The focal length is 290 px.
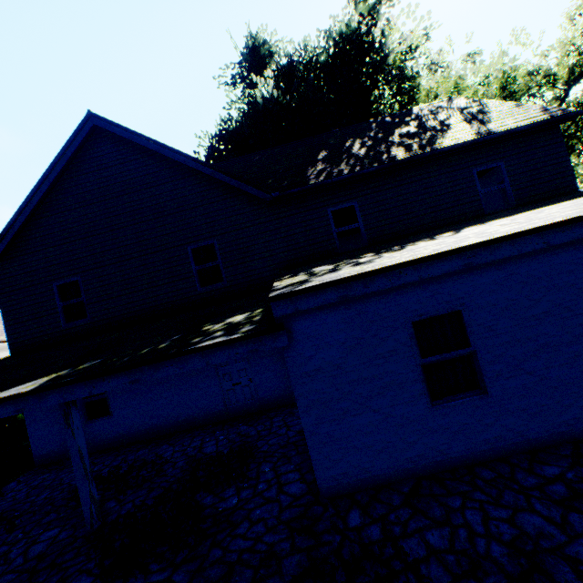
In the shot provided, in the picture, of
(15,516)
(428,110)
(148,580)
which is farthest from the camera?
(428,110)

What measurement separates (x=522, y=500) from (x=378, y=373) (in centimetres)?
234

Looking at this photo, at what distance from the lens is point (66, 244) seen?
408 inches

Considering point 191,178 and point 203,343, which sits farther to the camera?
point 191,178

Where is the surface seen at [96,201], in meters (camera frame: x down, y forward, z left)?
(-3.18, 10.34, 6.93)

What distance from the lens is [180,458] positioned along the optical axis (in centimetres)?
779

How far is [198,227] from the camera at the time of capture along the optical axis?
33.3 feet

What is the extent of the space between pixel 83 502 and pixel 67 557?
0.78m

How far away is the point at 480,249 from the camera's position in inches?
187

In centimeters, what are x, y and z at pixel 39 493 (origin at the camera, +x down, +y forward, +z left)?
(548, 792, 684)

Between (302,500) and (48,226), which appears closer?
(302,500)

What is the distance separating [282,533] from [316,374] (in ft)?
7.64

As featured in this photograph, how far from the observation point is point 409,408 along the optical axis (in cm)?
480

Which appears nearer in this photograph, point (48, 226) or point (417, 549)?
point (417, 549)

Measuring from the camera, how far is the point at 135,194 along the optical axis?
33.8ft

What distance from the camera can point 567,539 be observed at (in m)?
3.20

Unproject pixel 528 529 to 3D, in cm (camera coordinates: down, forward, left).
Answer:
(279, 342, -278)

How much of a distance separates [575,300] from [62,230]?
46.4ft

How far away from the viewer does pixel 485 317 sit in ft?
15.7

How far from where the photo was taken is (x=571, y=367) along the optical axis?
4.70 meters

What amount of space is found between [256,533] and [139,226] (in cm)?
961

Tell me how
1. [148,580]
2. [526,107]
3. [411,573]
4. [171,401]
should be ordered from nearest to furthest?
[411,573], [148,580], [171,401], [526,107]

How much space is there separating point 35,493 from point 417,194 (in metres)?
14.4
